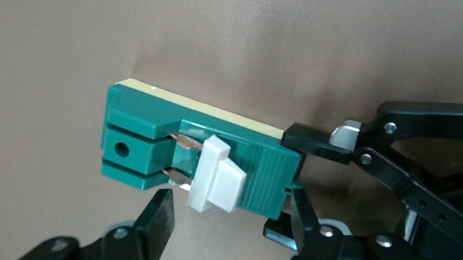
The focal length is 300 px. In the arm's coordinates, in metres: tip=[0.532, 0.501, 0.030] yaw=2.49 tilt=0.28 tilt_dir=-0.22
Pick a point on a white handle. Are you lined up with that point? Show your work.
White handle: at (216, 175)
Spot straight below the gripper: (233, 200)
Error right in the picture ~ -0.003 m
Error up in the picture ~ 0.023 m
Picture right, in the arm's axes = (cos(yaw), sin(yaw)) = (cos(2.49), sin(2.49)) = (-0.795, 0.606)
Picture up, in the arm's axes = (-sin(yaw), cos(yaw)) = (-0.606, -0.795)
Move = error right * picture right + error up * picture up = -0.003 * (-0.795, 0.606) + 0.023 * (-0.606, -0.795) = (-0.012, -0.020) m
Target = tip + move = (0.532, 0.501) + (-0.012, -0.020) = (0.520, 0.481) m
Length of the move = sqrt((-0.012)**2 + (-0.020)**2) = 0.023 m
Lined up (within 0.02 m)? 0.023 >= 0.02, so no
